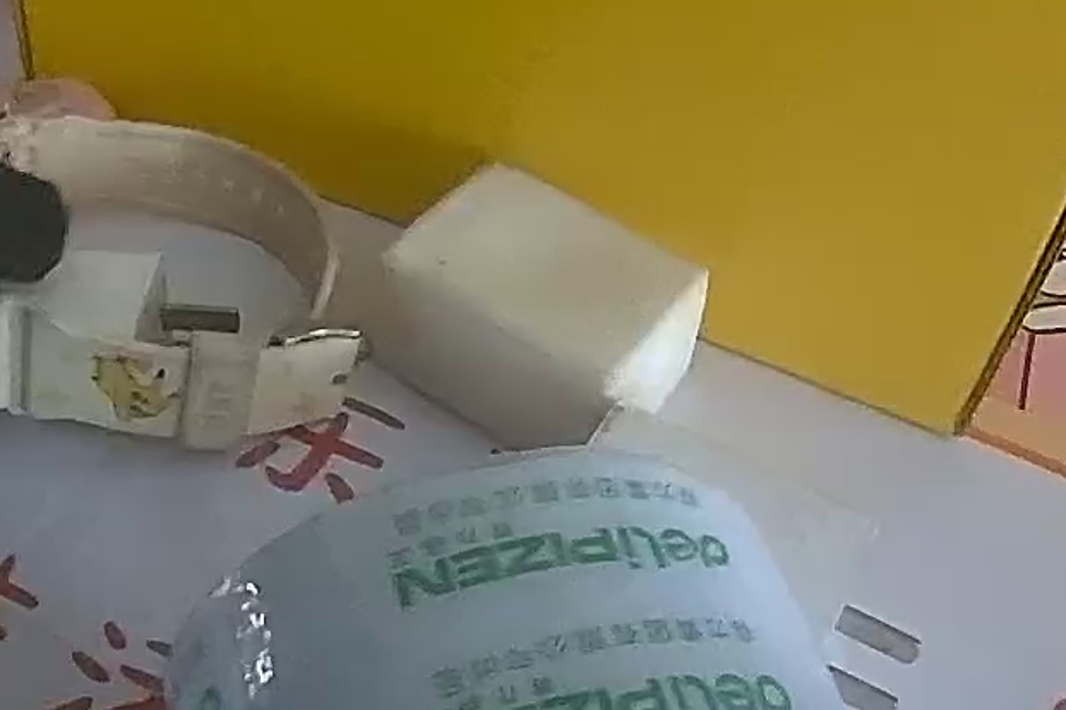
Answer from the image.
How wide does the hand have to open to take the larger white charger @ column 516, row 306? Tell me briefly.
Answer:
Probably around 5.7 centimetres.
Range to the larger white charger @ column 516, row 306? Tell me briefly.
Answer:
Its depth is about 22.6 centimetres.
